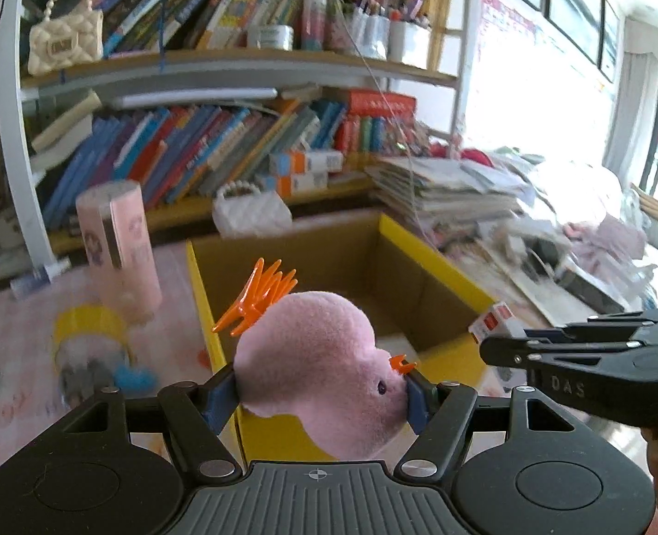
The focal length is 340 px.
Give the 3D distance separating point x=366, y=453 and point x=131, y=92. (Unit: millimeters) 692
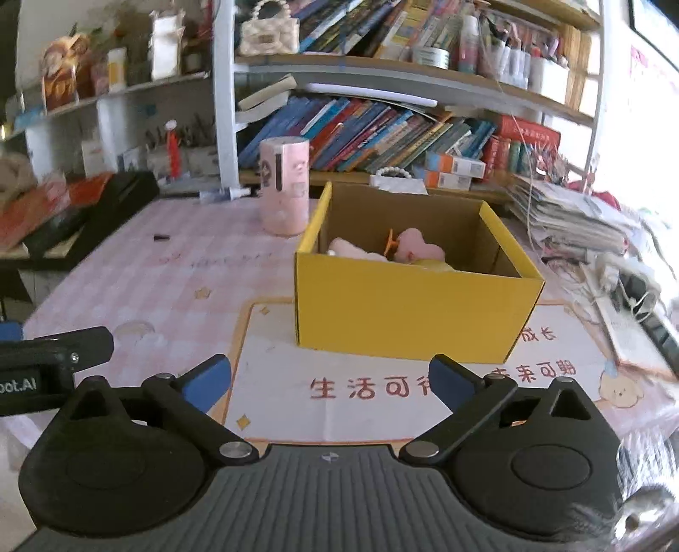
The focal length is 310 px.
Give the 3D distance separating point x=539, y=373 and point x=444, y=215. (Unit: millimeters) 263
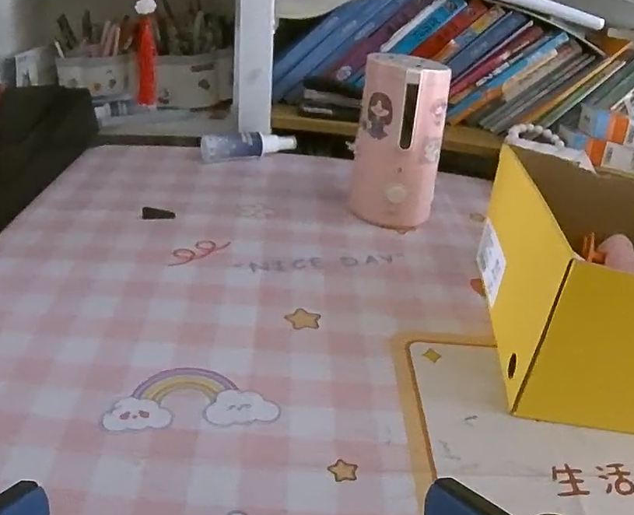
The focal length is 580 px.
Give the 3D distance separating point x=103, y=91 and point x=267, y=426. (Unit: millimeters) 710
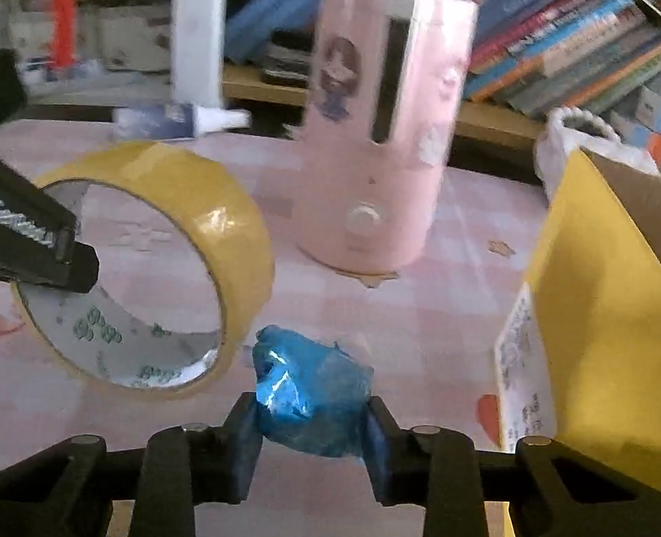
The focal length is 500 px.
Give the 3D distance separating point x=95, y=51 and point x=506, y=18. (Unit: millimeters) 493
